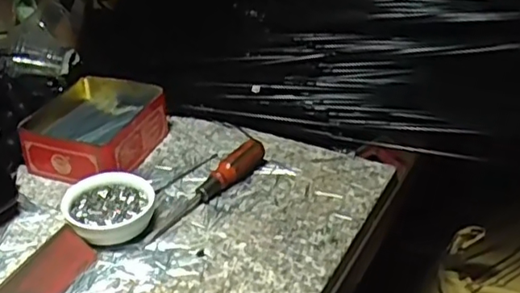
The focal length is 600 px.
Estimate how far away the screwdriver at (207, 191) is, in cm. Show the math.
Edges: (142, 240), (263, 145)
Real size across the line of sight ≈ 12.8 cm
Size in pixels = √((263 − 142)² + (240 − 145)²) = 154 px
Depth = focal length × real size ÷ size in pixels = 600 × 12.8 ÷ 154 = 49.9 cm
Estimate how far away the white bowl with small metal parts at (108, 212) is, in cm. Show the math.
Edges: (60, 209), (154, 209)
Real size across the line of sight ≈ 7.6 cm
Size in pixels = 154 − 60 = 94 px
Depth = focal length × real size ÷ size in pixels = 600 × 7.6 ÷ 94 = 48.5 cm
